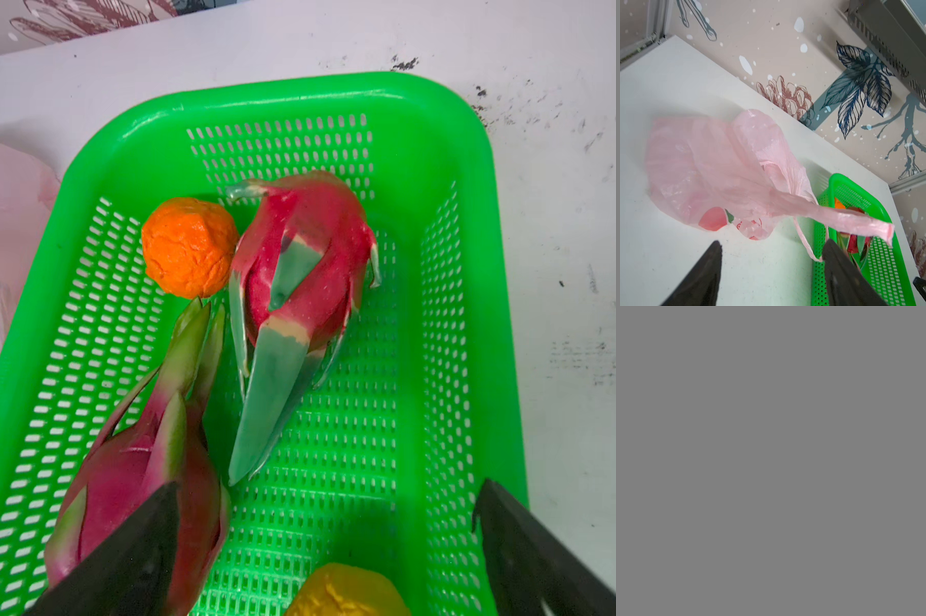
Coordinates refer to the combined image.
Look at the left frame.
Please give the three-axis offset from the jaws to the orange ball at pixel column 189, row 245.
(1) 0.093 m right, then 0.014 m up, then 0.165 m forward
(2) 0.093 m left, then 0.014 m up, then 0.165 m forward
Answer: (2)
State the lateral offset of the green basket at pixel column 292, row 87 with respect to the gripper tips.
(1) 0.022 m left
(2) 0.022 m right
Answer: (1)
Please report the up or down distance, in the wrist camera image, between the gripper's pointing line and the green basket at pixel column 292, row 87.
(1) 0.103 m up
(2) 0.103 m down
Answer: (1)
